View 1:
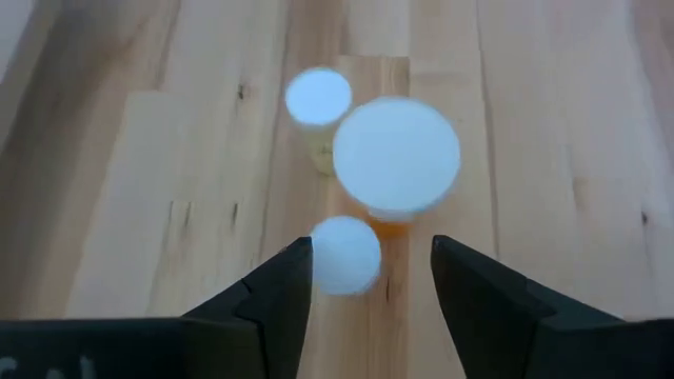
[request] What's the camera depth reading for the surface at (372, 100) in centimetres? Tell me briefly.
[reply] Around 20.2 centimetres.
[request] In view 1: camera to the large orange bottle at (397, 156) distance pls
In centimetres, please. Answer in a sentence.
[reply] I'd estimate 11.9 centimetres.
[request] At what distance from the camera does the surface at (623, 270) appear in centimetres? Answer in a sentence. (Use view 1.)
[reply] I'd estimate 16.6 centimetres.
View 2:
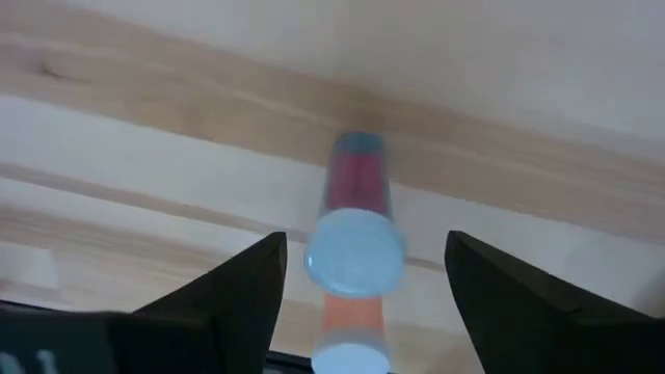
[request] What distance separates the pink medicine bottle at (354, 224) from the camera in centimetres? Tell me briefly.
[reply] 8.5 centimetres from the camera.
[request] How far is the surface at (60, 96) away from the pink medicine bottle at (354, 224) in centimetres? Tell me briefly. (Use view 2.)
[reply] Around 13.5 centimetres, point to point.
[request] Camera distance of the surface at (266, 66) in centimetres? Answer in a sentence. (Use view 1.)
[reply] The camera is 21.4 centimetres from the surface at (266, 66).
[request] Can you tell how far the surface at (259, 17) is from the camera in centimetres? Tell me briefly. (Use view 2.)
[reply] Maybe 11.4 centimetres.
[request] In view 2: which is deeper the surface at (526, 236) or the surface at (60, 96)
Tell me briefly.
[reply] the surface at (526, 236)
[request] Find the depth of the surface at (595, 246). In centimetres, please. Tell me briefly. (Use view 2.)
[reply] About 15.7 centimetres.
